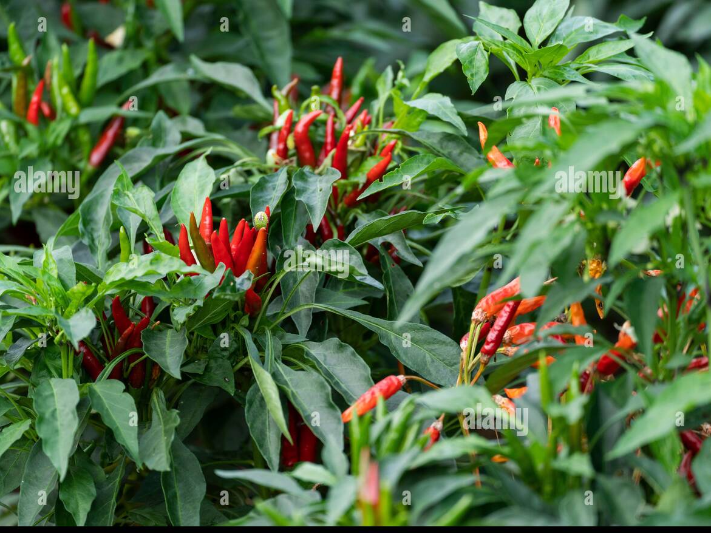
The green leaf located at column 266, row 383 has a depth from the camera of 67 centimeters.
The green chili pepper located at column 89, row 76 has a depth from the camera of 98 centimeters.
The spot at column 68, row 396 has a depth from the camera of 65 centimeters.
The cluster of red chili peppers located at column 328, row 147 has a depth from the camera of 83 centimeters.
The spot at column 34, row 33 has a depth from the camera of 108 centimeters.
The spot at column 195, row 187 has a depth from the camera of 76 centimeters.
